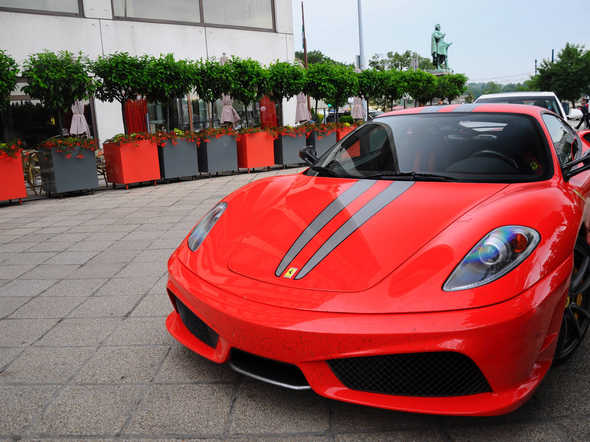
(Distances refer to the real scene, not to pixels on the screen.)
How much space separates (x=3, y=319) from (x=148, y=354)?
4.46 feet

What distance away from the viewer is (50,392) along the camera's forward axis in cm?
235

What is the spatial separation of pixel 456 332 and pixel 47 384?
6.52 ft

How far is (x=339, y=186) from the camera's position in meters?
2.75

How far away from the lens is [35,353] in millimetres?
2797

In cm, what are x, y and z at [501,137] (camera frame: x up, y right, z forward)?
(49, 122, 285)

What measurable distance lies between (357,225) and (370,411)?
83 cm

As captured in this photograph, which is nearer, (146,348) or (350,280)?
(350,280)

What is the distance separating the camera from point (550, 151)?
2715 millimetres

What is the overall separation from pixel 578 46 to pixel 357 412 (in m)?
48.9

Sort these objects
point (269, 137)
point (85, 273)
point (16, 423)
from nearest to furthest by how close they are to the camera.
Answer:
point (16, 423) → point (85, 273) → point (269, 137)

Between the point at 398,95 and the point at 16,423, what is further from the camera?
the point at 398,95

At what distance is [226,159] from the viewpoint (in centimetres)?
1219

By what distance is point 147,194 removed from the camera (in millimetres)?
9547

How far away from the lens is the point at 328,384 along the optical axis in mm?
1888

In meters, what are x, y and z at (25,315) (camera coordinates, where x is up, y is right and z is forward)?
(-0.66, -1.88, 3.40)

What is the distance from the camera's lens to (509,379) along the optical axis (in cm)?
180

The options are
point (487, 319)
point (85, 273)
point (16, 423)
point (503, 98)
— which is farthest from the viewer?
point (503, 98)

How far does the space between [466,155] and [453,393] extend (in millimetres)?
1489

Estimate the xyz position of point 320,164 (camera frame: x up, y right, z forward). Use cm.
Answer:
(38, 18, 329)

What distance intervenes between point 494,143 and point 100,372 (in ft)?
8.26

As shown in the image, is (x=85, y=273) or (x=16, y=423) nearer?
(x=16, y=423)

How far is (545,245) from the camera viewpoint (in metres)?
1.97
